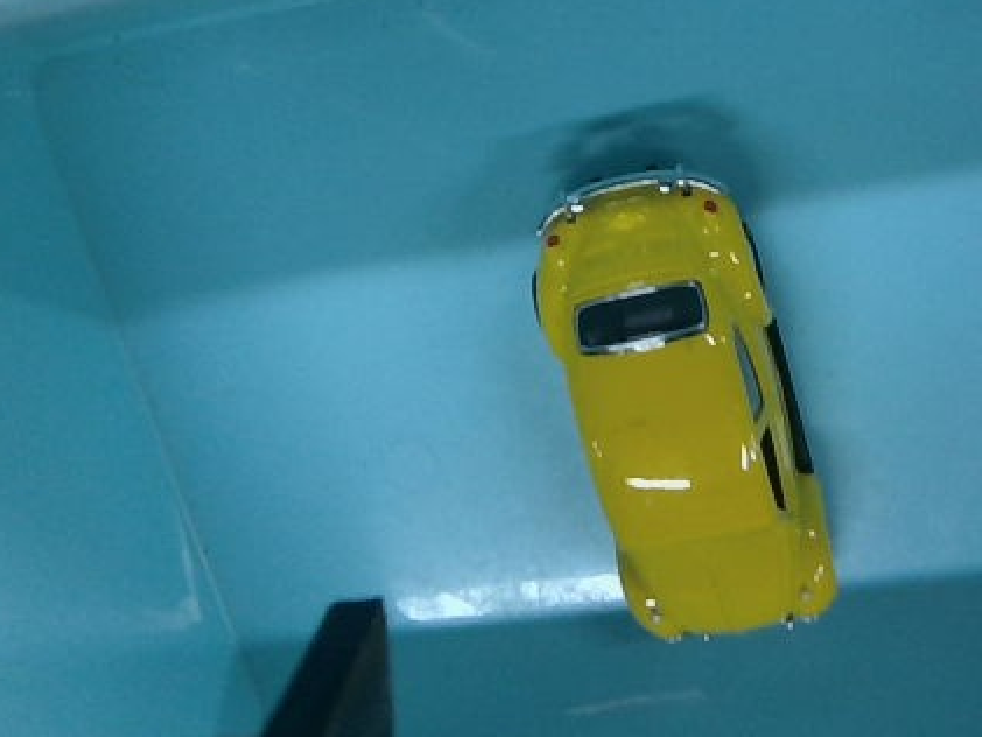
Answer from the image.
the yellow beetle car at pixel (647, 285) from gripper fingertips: 6.7 cm
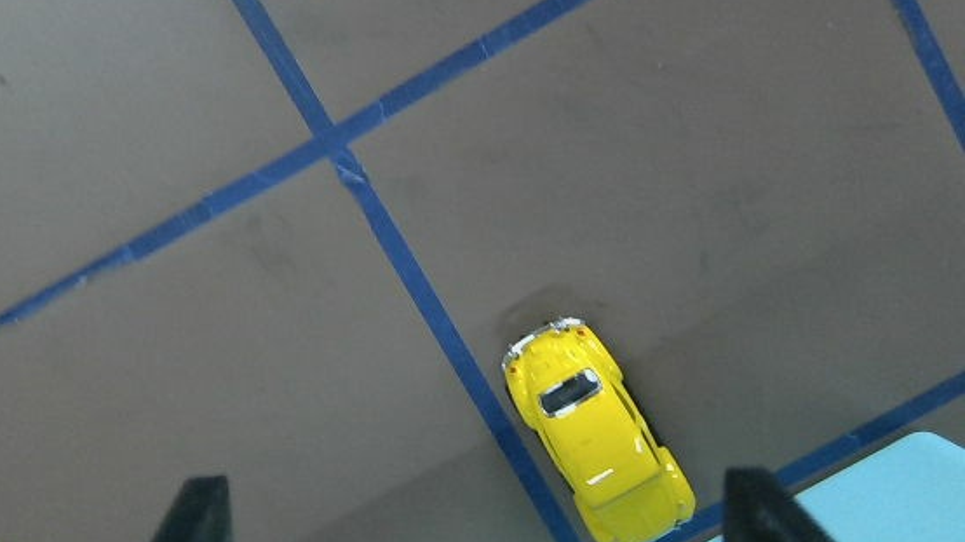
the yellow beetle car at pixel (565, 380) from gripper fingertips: 18.6 cm
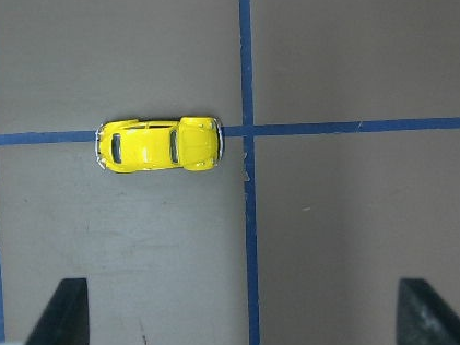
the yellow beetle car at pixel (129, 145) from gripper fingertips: 29.0 cm
